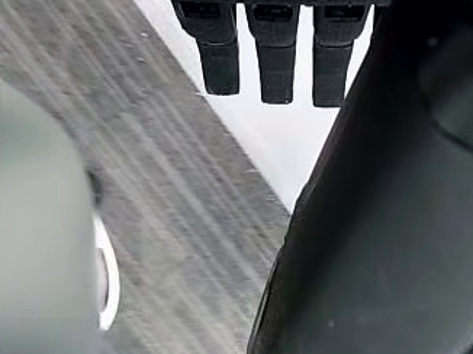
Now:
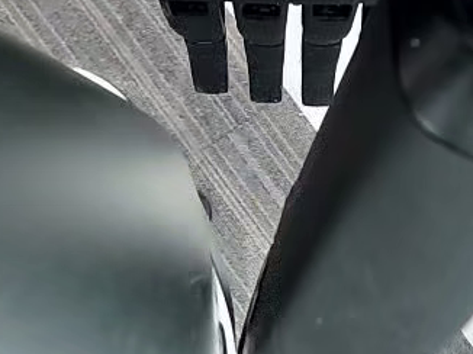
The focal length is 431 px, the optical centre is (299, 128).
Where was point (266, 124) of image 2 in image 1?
[160, 103]
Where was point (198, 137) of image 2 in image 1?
[84, 116]
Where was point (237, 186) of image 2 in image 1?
[128, 167]
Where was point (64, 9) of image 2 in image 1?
out of view
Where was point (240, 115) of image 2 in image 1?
[132, 94]
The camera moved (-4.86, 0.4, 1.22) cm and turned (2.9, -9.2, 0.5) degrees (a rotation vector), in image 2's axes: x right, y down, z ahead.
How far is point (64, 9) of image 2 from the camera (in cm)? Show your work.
Same point in image 1: out of view, so can't triangulate
Estimated depth ≈ 60.4 cm
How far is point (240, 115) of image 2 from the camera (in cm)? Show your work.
Same point in image 1: (132, 94)
Lens distortion: small
Without the rotation = (132, 94) rotated by (-2.9, 9.2, -0.5) degrees = (208, 118)
Shift in x = 208 - 240 = -32 px
Pixels from centre = 208 - 299 = -91 px
Depth = (focal length * move right - pixels from centre * move ahead) / shift = (431 * (-4.86) - (-91) * 1.22) / (-32) = (-2094.66 - (-111.02)) / (-32) = -1983.64 / (-32) = 62.0 cm
